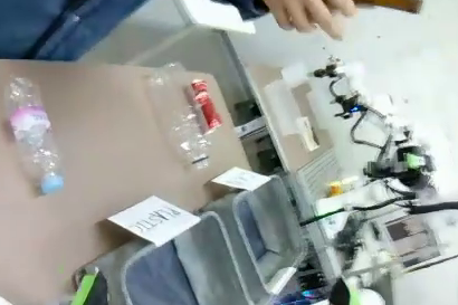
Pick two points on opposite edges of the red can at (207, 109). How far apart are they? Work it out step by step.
Real size ≈ 12.8 cm
Edges: (195, 79), (214, 127)
Size in pixels = sqrt((214 - 195)^2 + (127 - 79)^2) = 52 px
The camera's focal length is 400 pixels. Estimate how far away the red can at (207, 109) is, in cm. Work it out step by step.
Distance = focal length * real size / size in pixels = 400 * 12.8 / 52 = 98.5 cm
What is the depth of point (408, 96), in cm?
287.1
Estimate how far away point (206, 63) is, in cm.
320.3
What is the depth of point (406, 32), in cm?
275.0
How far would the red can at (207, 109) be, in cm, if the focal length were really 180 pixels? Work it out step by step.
Distance = focal length * real size / size in pixels = 180 * 12.8 / 52 = 44.3 cm
